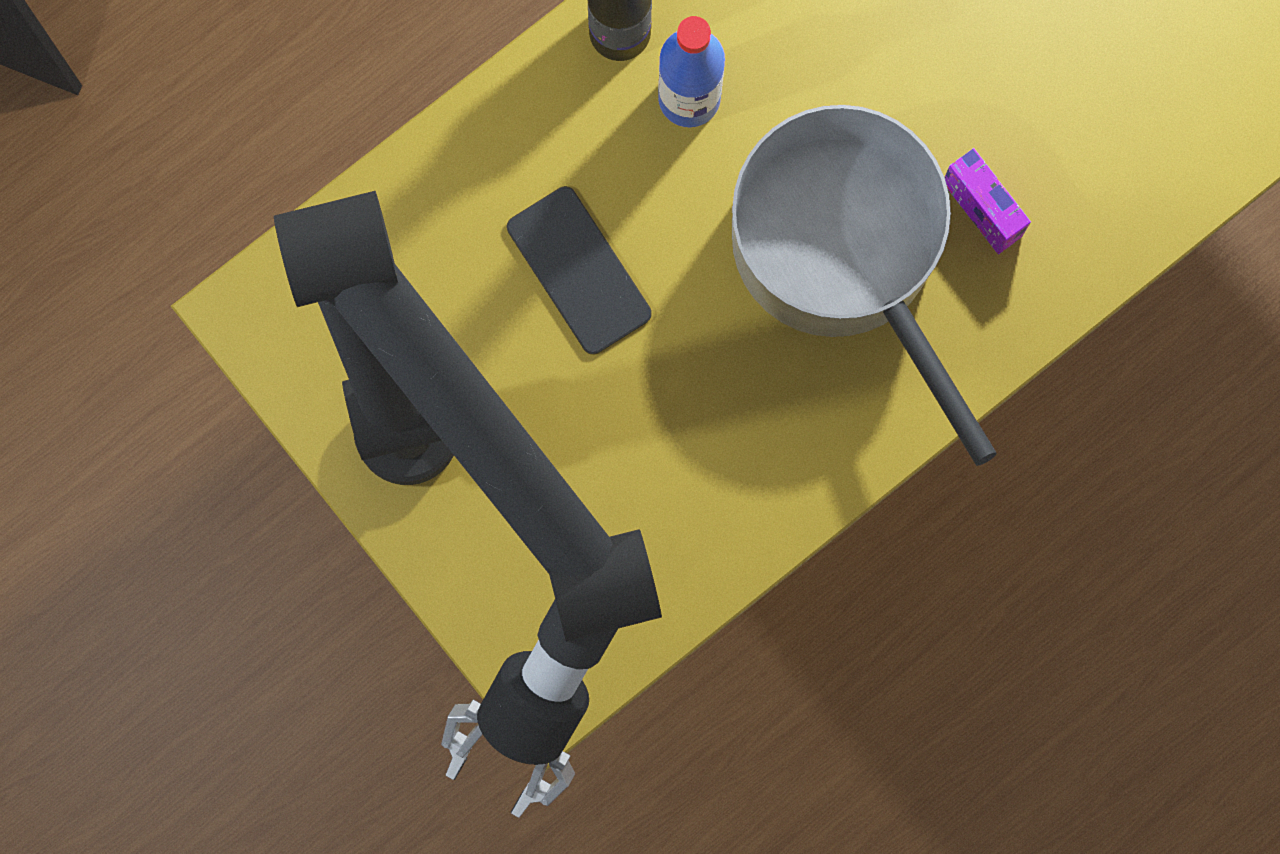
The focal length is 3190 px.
Based on this photo, what's the distance between the phone at pixel (579, 270) and the box at pixel (986, 201), in metres? Answer in JSON. -> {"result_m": 0.4}
Depth reading at the box at pixel (986, 201), in metres? Answer in JSON. -> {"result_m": 3.0}
Need to know how much deeper the point at (992, 427) is than the bottle at pixel (691, 74). Report lengths in metres. Answer in JSON. -> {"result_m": 1.0}
What's the 3D distance the pot at pixel (848, 235) to the point at (436, 406), in metres? Answer in JSON. -> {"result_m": 0.7}
